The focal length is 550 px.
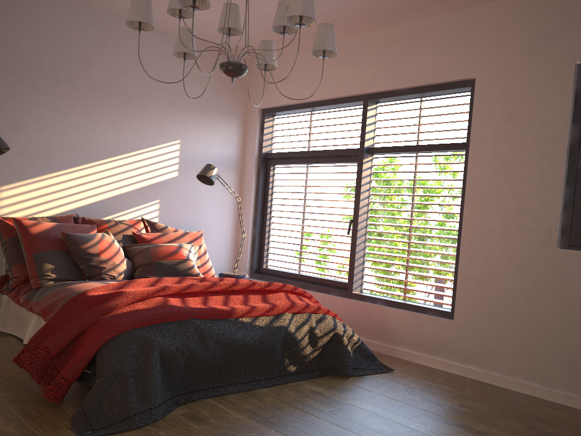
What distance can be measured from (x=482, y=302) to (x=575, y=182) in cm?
109

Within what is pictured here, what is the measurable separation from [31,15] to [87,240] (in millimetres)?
2024

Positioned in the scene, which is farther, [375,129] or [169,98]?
[169,98]

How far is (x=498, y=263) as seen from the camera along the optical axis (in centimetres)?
414

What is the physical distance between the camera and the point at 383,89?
16.5 feet

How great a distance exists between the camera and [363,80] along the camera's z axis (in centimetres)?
520

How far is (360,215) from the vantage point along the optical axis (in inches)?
206

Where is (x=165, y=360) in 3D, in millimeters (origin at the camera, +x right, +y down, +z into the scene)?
(-714, 812, 3080)

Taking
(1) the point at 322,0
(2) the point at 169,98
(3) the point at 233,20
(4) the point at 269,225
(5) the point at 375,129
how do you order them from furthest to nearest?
(4) the point at 269,225 → (2) the point at 169,98 → (5) the point at 375,129 → (1) the point at 322,0 → (3) the point at 233,20

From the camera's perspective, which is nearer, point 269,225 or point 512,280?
point 512,280

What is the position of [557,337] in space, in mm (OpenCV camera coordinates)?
(1857, 831, 3799)

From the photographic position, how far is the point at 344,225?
216 inches

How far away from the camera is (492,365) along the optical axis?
162 inches

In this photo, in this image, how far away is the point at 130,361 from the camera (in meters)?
2.93

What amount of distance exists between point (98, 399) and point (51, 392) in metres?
0.35

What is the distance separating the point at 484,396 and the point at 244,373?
168cm

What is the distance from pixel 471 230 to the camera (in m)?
4.31

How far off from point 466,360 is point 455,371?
130 mm

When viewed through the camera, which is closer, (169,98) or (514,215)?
(514,215)

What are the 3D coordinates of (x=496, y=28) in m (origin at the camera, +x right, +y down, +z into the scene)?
(1.57, -1.44, 4.28)

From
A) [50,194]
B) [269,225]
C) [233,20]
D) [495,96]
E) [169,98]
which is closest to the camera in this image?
[233,20]

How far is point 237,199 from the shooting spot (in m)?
5.84

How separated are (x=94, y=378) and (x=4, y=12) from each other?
3.25 metres
